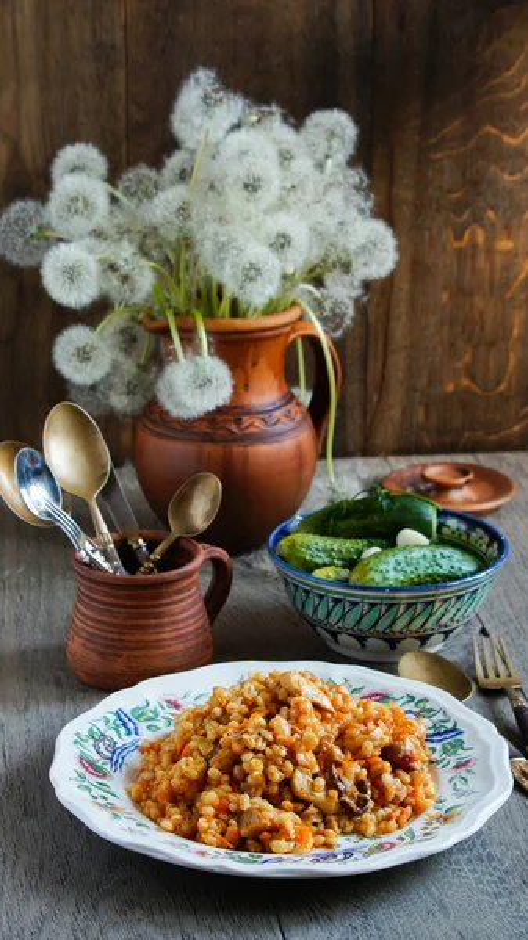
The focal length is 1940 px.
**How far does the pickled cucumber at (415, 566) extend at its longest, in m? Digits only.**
0.08

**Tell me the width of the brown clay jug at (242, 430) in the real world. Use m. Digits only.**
0.17

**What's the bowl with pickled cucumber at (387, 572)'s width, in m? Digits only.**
0.14

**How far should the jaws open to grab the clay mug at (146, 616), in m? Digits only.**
0.12

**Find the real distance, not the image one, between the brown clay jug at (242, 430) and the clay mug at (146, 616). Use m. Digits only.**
0.25

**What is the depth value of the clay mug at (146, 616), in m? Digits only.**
1.20

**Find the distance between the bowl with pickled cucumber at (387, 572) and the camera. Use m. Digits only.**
1.23

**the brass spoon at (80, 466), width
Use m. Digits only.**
0.04

